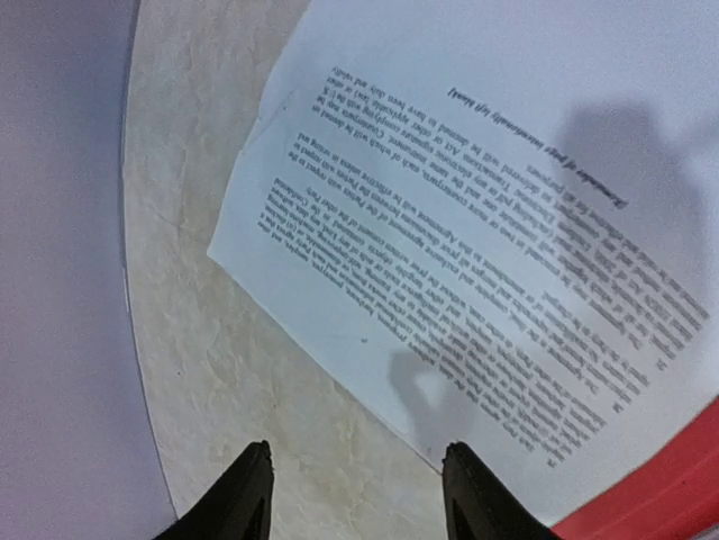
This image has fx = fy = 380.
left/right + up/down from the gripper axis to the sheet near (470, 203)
It's 0.039 metres right and 0.052 metres up in the gripper's frame.
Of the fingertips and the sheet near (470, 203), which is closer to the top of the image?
The sheet near (470, 203) is nearer the top of the image than the fingertips.
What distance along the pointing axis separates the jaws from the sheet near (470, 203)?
About 0.066 metres along the axis.
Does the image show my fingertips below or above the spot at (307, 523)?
The fingertips appear above the spot at (307, 523) in the image.
